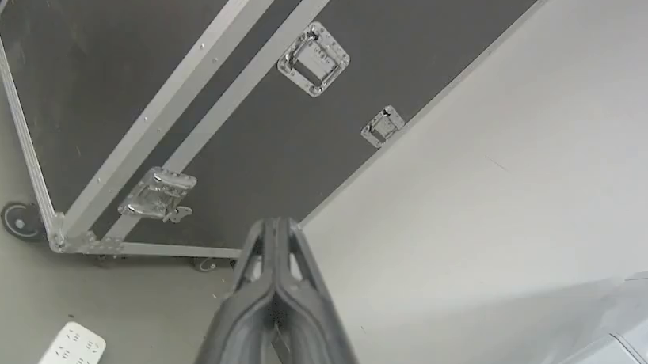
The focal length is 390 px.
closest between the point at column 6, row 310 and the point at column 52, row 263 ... the point at column 6, row 310
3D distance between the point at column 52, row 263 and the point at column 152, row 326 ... 0.29 metres
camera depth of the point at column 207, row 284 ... 1.25 metres
